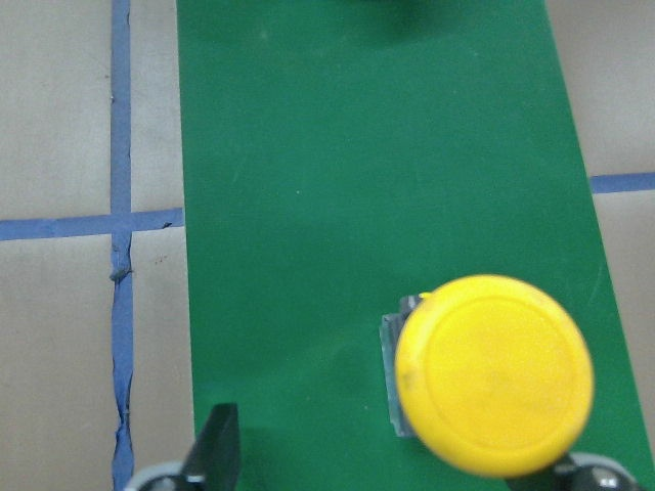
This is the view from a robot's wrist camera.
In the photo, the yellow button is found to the right of the gripper.
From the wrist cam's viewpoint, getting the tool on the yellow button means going up.
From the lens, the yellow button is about 4 in away.
